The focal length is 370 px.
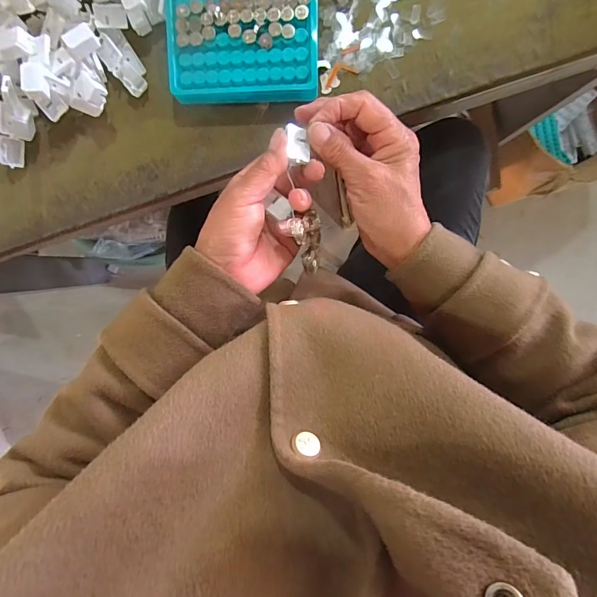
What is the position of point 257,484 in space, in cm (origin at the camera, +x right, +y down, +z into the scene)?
(-2.0, 9.4, 18.6)

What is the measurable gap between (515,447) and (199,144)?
34.3 cm

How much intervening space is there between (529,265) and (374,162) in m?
0.956

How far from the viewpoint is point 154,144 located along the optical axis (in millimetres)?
352

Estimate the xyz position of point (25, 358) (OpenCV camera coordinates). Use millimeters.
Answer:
(-828, 181, 1120)

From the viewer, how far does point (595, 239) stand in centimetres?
116.8

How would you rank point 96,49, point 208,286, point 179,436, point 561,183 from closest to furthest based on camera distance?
point 179,436, point 208,286, point 96,49, point 561,183

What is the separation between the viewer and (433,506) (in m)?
0.123

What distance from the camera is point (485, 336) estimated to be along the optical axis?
283 millimetres

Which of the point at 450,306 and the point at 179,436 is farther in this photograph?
the point at 450,306

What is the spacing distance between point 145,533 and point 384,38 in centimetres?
41.0

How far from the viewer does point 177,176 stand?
1.170 feet

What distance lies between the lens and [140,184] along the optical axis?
0.356 metres

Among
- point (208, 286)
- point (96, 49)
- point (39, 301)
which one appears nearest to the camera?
point (208, 286)

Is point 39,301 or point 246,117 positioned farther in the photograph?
point 39,301

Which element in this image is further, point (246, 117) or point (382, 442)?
point (246, 117)

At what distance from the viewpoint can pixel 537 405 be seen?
0.278 m

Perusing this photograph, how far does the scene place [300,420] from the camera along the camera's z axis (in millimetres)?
206

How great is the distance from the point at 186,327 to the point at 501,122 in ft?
2.348

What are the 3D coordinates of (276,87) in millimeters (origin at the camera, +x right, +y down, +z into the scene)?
(-20, -187, 328)

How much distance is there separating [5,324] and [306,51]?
114.5 cm

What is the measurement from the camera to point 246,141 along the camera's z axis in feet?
1.159

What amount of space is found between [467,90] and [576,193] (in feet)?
2.904
